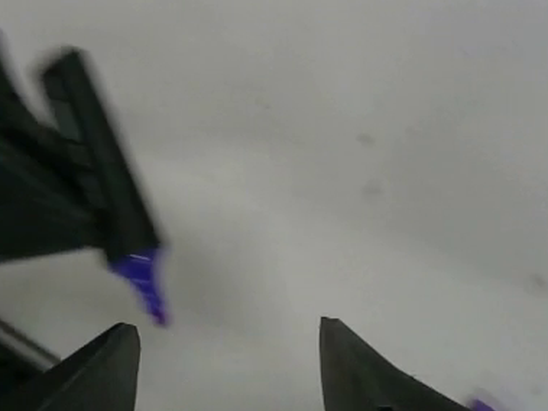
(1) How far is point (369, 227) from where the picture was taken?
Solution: 296 mm
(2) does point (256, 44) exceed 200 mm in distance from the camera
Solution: yes
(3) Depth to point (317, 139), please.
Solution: 318 mm
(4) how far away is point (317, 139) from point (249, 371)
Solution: 138 mm
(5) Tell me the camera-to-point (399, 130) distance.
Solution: 292 mm
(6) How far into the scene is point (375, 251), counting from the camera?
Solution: 293 mm
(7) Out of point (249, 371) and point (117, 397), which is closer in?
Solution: point (117, 397)
